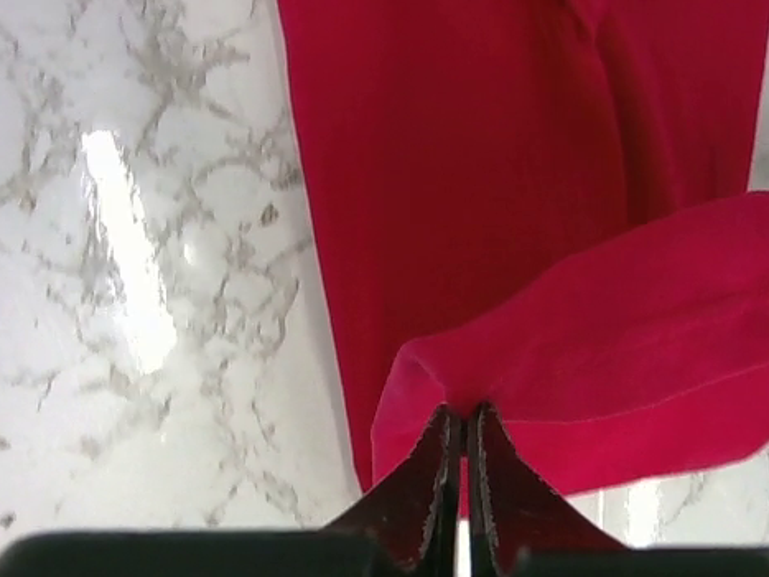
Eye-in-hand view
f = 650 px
On which side, left or right, of the fingers is the crimson cloth @ <526, 106>?
1: left 2: right
2
How far ahead of your fingertips is the crimson cloth @ <526, 106>, counting only the way the gripper faces?
1: 0.412 m 2: 0.071 m 3: 0.128 m 4: 0.230 m
3
